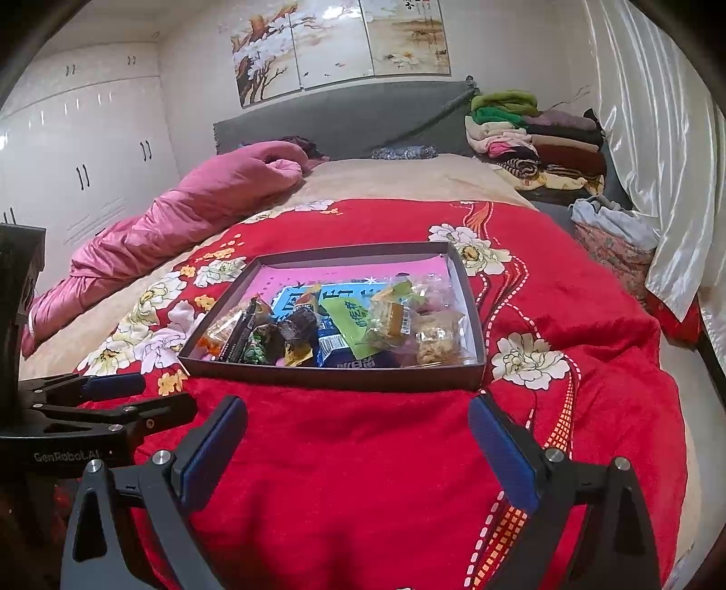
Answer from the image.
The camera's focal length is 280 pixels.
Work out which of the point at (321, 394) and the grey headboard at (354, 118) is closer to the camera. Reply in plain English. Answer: The point at (321, 394) is closer to the camera.
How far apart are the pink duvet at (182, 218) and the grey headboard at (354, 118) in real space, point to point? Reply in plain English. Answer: 163.7cm
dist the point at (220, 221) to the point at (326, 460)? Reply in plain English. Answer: About 83.3cm.
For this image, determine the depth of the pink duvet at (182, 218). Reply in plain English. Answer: Looks like 67.3cm.
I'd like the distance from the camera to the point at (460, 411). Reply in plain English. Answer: Estimated at 19.3cm.
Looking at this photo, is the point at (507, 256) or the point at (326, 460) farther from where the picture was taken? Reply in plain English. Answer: The point at (507, 256), I'd say.
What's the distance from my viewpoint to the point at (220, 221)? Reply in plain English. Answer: I'd say 77.5cm.
